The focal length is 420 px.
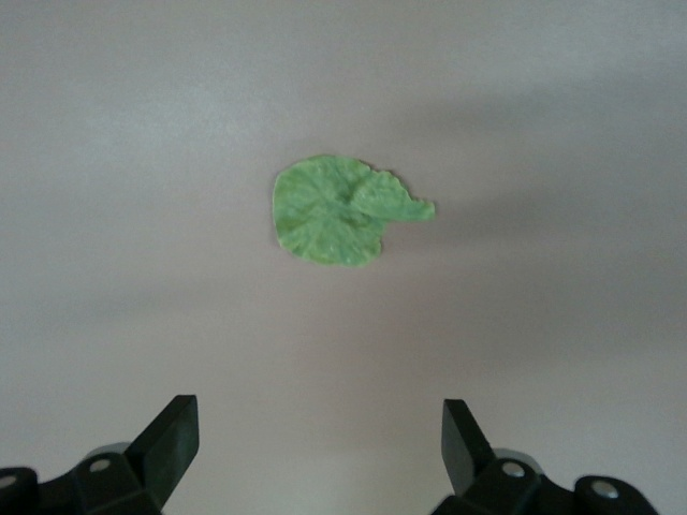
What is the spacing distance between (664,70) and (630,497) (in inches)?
15.76

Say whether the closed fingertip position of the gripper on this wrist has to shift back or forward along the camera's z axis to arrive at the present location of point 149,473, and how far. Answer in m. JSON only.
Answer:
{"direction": "back", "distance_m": 0.049}

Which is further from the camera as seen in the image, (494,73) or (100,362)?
(100,362)

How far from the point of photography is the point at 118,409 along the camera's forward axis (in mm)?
463

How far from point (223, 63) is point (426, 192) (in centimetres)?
21.2

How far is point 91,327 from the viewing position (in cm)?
43.3

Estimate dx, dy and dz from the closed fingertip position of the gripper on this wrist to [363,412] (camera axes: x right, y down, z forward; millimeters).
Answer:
(29, 104, 296)

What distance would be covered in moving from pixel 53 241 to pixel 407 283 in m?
0.352

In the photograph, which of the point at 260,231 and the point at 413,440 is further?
the point at 413,440

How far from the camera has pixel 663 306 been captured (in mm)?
424

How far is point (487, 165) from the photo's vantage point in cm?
38.2

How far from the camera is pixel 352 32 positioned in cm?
34.8

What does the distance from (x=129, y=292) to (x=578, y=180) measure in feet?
1.481

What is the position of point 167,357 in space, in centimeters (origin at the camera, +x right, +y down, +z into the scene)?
(-19.1, 10.2, 44.3)

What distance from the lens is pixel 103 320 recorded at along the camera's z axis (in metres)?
0.430

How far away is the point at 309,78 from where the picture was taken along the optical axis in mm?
360

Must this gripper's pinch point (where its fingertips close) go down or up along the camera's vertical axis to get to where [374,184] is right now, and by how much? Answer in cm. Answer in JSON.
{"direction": "up", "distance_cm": 13.3}

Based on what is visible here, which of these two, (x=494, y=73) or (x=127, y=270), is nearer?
(x=494, y=73)

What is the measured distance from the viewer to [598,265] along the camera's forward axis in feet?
1.348

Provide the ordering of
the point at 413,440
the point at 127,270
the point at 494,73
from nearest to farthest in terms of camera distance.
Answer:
1. the point at 494,73
2. the point at 127,270
3. the point at 413,440

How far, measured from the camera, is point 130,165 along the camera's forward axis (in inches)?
15.08

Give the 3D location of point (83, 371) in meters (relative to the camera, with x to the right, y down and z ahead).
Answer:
(-0.287, 0.120, 0.449)

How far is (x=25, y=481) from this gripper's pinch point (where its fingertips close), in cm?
9.4

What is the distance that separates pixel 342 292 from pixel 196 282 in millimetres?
147

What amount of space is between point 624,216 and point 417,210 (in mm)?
200

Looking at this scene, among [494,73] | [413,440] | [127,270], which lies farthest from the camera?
[413,440]

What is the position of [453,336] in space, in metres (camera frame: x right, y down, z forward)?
(0.111, 0.078, 0.434)
